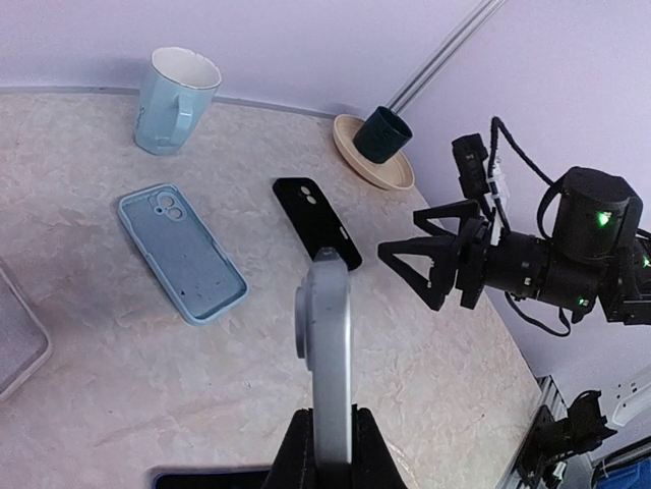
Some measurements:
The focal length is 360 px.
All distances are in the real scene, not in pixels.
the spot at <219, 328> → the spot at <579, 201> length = 0.323 m
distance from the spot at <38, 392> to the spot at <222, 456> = 0.154 m
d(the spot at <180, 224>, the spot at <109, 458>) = 0.236 m
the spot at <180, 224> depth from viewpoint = 0.352 m
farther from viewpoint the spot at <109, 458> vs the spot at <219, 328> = the spot at <219, 328>
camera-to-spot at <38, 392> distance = 0.188 m
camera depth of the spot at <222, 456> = 0.248 m
